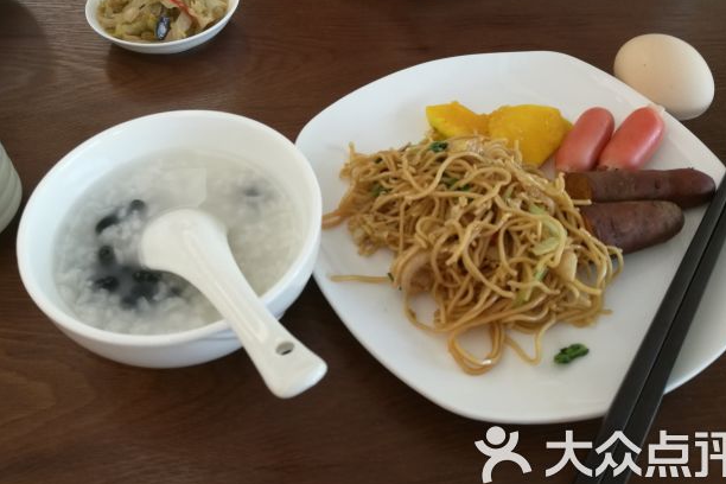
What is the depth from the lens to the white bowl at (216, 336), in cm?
27.7
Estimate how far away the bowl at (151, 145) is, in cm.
27.7
